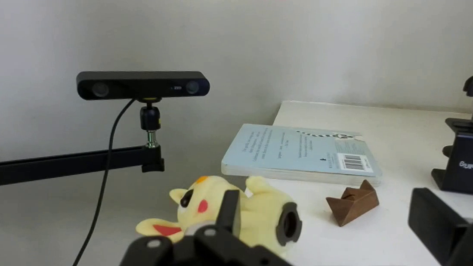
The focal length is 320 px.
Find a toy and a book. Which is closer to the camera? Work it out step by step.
Toy: at (358, 201), depth ≈ 28.8 cm
Book: at (274, 152), depth ≈ 41.3 cm
Compare the depths: 28.8 < 41.3
Answer: toy
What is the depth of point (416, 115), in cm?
70.2
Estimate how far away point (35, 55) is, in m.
0.775
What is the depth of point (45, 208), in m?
0.984
